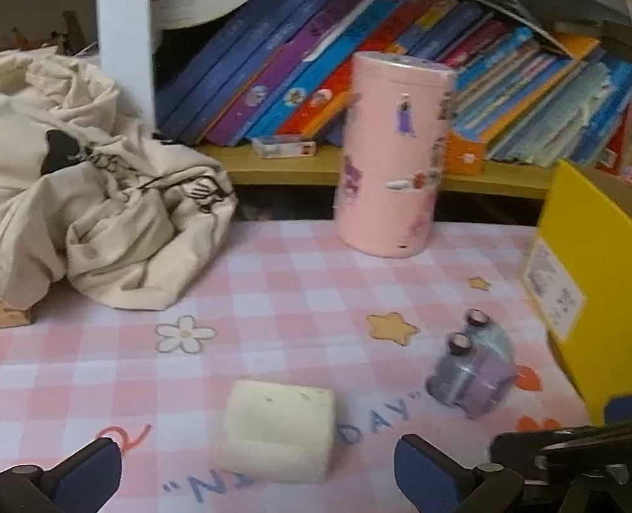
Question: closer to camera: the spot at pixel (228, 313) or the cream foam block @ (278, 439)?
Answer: It's the cream foam block @ (278, 439).

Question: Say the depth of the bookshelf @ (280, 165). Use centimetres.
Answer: 45.6cm or so.

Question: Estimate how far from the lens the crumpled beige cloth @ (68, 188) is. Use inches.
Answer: Around 11.1in.

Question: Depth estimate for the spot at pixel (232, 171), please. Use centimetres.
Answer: I'd estimate 43.2cm.

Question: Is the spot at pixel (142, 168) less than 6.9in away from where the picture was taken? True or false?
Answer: false

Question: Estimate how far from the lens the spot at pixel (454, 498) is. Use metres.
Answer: It's 0.095m away.

